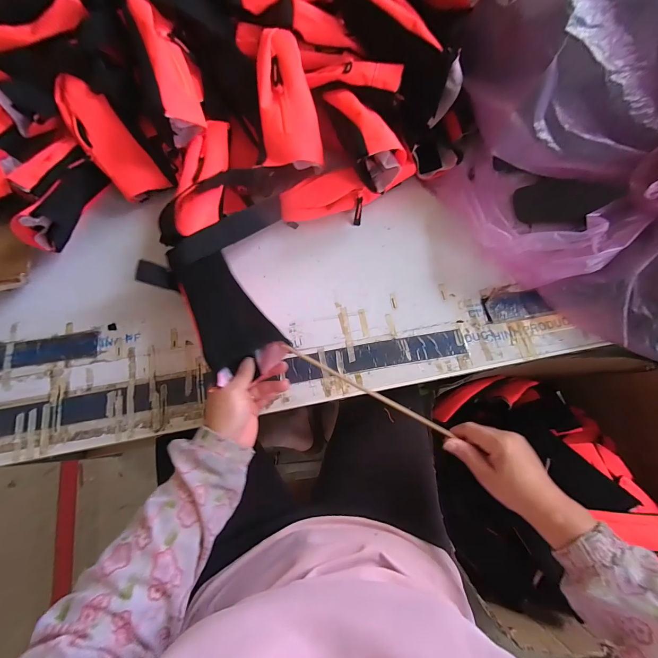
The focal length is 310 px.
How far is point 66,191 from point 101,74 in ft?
0.619

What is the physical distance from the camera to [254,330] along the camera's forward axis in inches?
16.63

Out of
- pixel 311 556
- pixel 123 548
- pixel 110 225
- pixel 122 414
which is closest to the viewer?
pixel 123 548

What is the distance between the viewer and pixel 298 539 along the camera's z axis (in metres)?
0.365

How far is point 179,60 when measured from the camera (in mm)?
468

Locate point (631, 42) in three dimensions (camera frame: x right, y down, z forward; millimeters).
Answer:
(386, -366, 400)

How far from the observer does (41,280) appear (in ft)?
1.587

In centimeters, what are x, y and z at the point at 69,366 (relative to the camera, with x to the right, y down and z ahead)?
(-38.1, 5.6, 45.9)

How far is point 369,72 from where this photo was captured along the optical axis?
480mm

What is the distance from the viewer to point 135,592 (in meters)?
0.272

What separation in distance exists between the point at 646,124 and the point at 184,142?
66.8 cm

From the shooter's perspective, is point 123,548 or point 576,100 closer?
point 123,548

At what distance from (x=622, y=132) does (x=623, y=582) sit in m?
0.553

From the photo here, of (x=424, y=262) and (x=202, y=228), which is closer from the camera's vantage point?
(x=202, y=228)

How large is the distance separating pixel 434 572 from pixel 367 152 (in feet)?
1.752

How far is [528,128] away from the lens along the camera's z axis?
44.6cm

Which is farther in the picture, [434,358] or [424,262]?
[424,262]

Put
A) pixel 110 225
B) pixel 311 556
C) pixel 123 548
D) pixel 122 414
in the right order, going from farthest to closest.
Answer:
pixel 110 225 → pixel 122 414 → pixel 311 556 → pixel 123 548

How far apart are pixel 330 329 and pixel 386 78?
1.291 ft

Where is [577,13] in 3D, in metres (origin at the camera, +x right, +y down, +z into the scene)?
(0.311, -0.395, 0.393)

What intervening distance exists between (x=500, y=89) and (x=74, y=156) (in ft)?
2.164

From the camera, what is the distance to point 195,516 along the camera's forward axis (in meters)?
0.319

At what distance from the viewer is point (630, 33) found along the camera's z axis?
40.9 cm
